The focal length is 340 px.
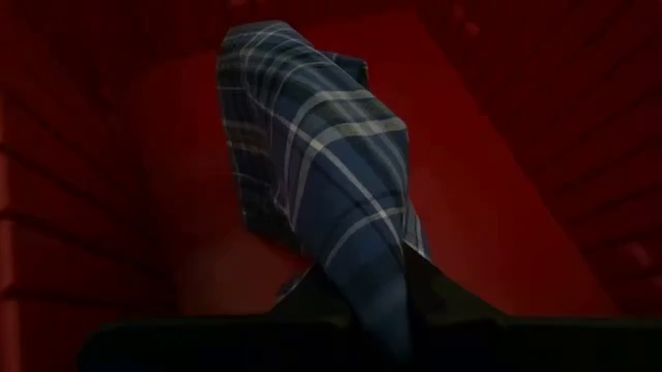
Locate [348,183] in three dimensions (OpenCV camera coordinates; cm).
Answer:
(0.4, -0.1, 8.5)

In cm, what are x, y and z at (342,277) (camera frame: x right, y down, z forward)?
(0.2, 1.9, 7.0)

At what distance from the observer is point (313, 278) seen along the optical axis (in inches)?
2.91

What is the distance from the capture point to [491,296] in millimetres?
297

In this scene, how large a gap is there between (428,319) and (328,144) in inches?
1.93

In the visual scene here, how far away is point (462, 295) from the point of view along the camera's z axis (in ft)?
0.216

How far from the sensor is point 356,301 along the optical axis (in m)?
0.073

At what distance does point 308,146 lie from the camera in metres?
0.090

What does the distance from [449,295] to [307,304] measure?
2.7 centimetres

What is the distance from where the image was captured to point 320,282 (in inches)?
2.82

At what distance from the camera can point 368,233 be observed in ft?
0.265

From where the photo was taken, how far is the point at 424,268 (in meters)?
0.078

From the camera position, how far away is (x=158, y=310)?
0.218m

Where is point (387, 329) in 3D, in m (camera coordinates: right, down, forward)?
(0.011, 0.029, 0.068)
